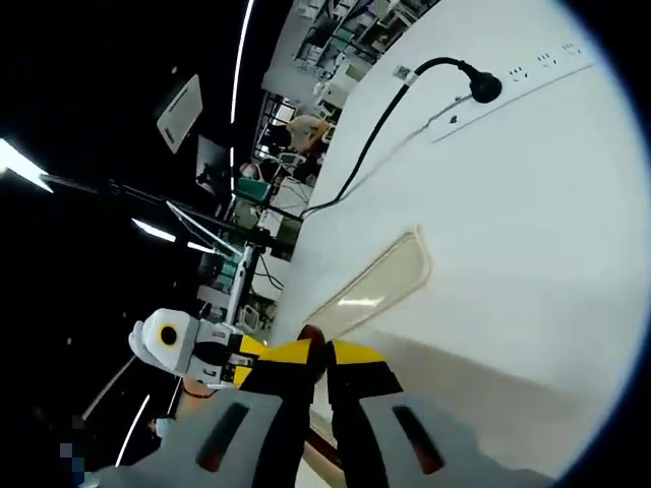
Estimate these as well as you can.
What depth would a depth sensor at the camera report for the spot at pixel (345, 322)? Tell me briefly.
Somewhere near 232 mm.
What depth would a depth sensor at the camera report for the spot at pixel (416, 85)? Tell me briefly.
Somewhere near 295 mm.
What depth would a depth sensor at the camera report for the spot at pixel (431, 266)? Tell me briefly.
Somewhere near 154 mm.
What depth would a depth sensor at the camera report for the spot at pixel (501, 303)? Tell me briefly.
Somewhere near 88 mm.
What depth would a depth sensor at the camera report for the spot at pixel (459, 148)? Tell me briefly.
Somewhere near 163 mm.
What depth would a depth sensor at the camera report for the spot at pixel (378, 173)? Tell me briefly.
Somewhere near 309 mm.
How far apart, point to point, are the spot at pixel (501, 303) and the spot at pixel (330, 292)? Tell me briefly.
Looks like 232 mm.
